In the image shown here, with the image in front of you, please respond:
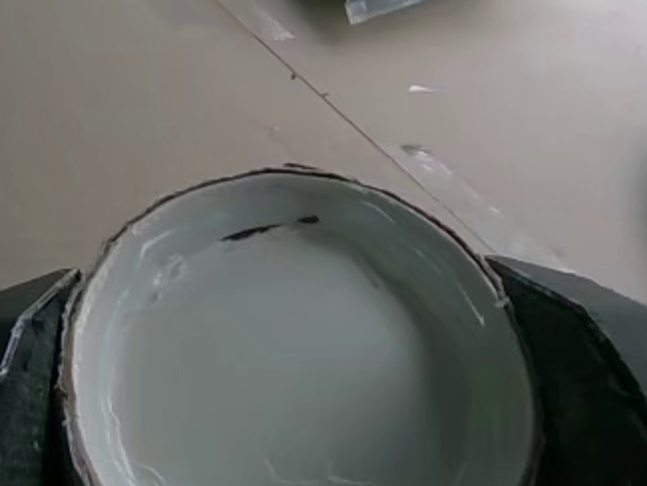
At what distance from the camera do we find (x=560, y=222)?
0.359 m

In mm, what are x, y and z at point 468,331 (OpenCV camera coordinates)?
(16, 10, 93)

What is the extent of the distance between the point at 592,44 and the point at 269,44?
18.1 centimetres

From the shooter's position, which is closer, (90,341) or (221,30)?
(90,341)

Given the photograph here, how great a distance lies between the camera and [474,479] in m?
0.083

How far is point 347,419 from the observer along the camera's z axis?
8.7cm

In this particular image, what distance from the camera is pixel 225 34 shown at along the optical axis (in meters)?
0.444

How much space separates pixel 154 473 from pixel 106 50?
385 mm

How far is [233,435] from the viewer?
0.275 ft

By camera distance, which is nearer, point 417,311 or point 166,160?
point 417,311

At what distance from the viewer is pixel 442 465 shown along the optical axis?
0.084 meters

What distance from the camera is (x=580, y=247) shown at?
34.9 cm

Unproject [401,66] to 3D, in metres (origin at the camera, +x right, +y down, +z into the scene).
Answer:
(0.041, -0.096, 0.435)

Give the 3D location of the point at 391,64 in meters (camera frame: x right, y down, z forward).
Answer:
(0.036, -0.098, 0.436)

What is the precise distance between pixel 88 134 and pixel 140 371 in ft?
1.025

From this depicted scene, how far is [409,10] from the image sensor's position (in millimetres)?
468

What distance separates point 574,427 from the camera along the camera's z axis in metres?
0.083

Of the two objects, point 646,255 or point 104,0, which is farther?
point 104,0

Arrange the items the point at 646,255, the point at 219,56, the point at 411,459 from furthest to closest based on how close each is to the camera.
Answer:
the point at 219,56 → the point at 646,255 → the point at 411,459

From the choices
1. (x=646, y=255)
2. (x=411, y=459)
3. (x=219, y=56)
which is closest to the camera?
(x=411, y=459)

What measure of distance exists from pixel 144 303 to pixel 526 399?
43 millimetres
